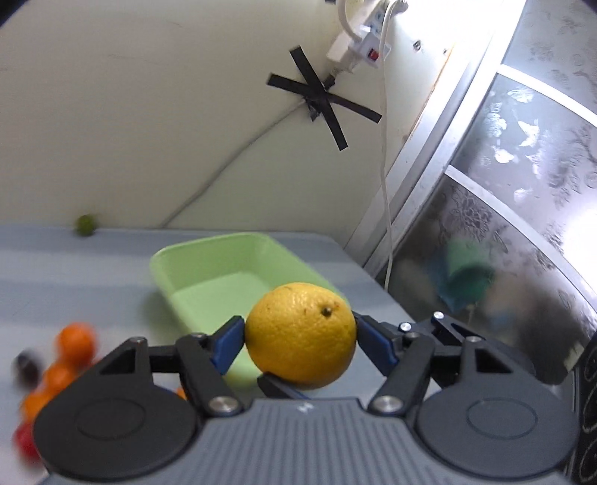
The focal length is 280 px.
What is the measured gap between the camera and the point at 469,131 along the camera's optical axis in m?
0.46

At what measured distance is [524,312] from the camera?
398 mm

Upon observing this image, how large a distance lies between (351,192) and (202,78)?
367 millimetres

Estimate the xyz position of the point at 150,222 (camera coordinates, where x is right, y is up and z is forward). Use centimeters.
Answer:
(-22.8, 5.1, 36.5)

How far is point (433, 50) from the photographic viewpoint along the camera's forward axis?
39.6cm

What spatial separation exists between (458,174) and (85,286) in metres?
0.64

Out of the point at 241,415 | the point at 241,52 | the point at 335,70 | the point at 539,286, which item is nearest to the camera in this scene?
the point at 241,415

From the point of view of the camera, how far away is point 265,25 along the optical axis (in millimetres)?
260

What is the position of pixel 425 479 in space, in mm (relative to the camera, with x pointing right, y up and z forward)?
(22, -41, 35)

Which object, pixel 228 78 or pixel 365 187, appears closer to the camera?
pixel 228 78

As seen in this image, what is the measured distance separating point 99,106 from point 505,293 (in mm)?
705

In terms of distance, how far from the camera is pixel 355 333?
129 mm

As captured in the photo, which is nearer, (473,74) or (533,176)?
(533,176)

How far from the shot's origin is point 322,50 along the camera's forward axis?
32.0 centimetres

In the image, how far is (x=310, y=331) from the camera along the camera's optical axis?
11.2 cm

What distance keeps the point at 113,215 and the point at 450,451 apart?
42.2 centimetres

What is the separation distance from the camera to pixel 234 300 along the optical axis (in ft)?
1.05

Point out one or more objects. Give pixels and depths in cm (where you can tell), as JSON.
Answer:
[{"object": "green lime", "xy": [85, 224], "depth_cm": 28.4}, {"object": "frosted window", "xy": [522, 224]}, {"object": "big yellow citrus fruit", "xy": [300, 334], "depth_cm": 11.1}, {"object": "light green tray", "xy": [202, 269], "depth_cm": 30.7}]
